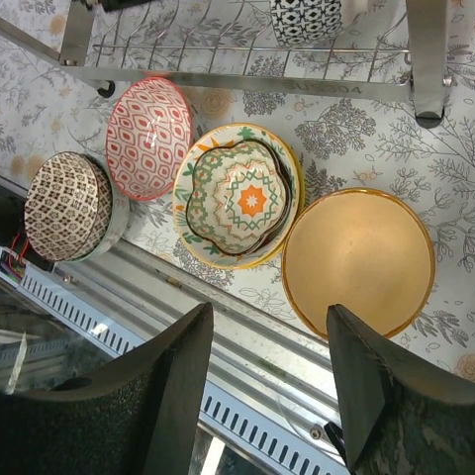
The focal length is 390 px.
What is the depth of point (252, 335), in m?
0.381
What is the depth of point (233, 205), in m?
0.364
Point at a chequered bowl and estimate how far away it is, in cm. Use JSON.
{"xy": [68, 206], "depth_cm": 39.4}
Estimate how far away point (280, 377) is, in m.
0.367
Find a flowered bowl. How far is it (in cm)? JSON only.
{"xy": [238, 203], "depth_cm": 36.2}
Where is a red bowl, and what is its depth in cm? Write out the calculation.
Location: (147, 124)
Edges: (123, 191), (172, 83)
Apparent span = sqrt((172 - 123)**2 + (191 - 83)**2) = 119 px
Actual span ~ 11.5 cm
Distance = focal length * actual span / apparent span = 390 * 11.5 / 119 = 37.7 cm
